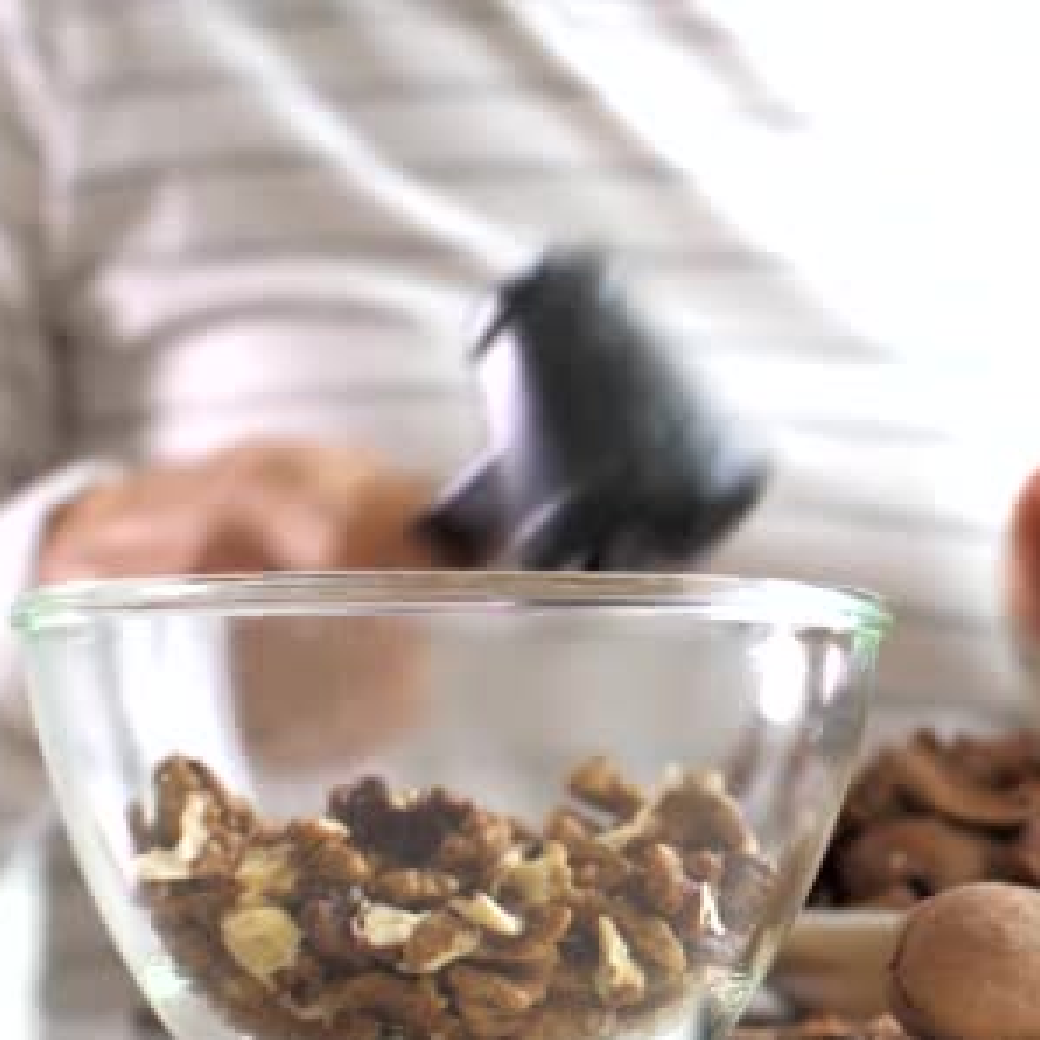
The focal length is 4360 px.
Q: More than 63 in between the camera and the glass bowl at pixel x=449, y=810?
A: no
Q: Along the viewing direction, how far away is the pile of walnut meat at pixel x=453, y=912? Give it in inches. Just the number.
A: 29.5
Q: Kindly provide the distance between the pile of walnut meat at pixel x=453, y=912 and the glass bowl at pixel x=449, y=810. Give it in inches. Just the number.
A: 0.7
